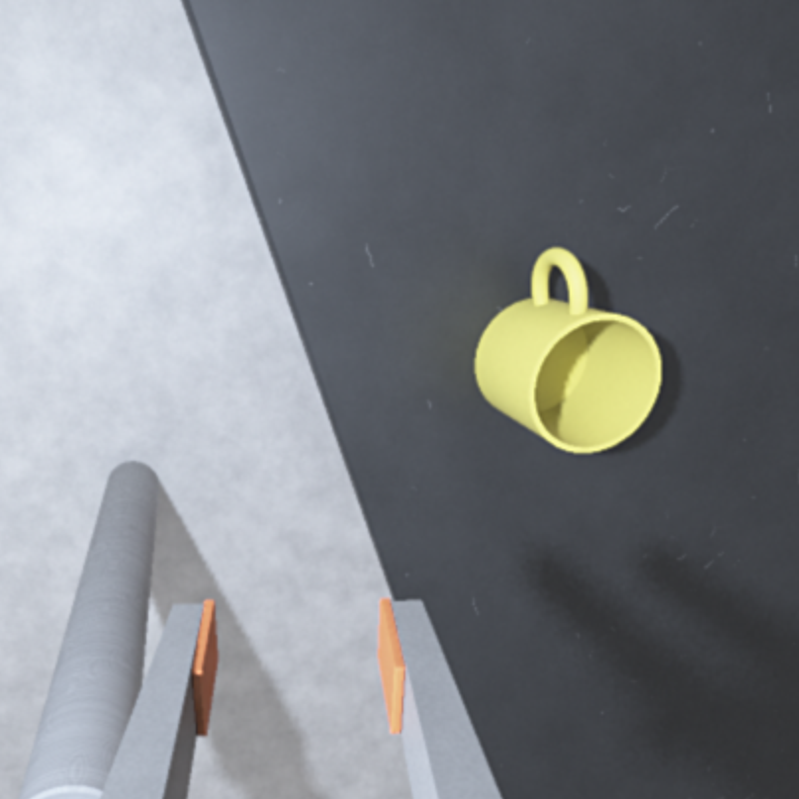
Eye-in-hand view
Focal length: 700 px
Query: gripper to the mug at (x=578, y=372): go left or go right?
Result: right
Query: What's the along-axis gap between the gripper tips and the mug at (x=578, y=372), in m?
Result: 0.349
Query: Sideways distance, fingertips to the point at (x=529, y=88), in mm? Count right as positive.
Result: 148
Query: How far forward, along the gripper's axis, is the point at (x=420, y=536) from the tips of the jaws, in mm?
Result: 330
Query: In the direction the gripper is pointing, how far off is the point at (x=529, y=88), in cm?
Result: 35.6
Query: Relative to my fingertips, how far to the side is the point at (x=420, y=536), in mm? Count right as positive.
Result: 94
